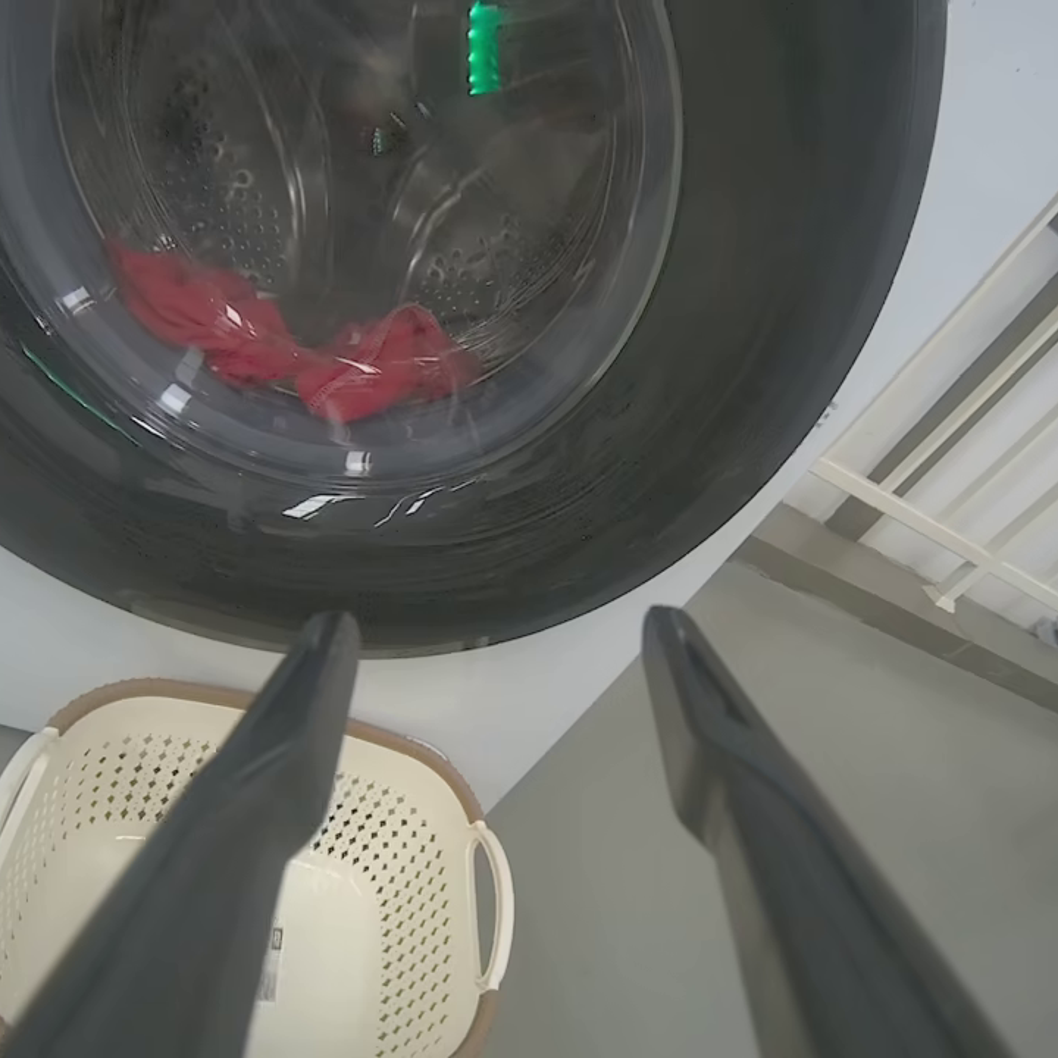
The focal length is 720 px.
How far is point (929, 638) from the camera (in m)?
1.658
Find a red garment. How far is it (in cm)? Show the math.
Pixel: (390, 362)
Opposite edges: (129, 310), (470, 383)
Apparent span = sqrt((470 - 129)^2 + (383 - 310)^2) = 349 px
Physical span: about 19.9 cm
Distance = focal length * physical span / apparent span = 720 * 19.9 / 349 = 41.1 cm
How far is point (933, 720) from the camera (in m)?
1.437
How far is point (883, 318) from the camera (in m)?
0.364
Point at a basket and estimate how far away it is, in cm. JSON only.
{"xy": [376, 989], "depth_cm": 53.1}
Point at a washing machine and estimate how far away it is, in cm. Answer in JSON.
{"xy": [168, 325], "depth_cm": 40.6}
